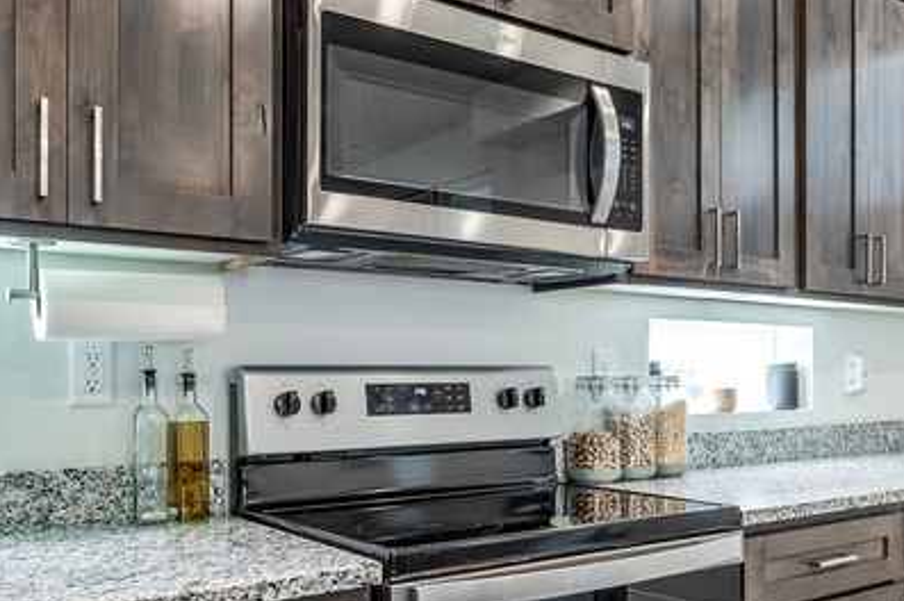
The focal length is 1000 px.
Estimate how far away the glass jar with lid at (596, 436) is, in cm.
245.3
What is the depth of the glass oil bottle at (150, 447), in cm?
182.1
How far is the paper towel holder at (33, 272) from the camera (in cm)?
172.2
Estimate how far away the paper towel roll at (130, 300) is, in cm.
168.0
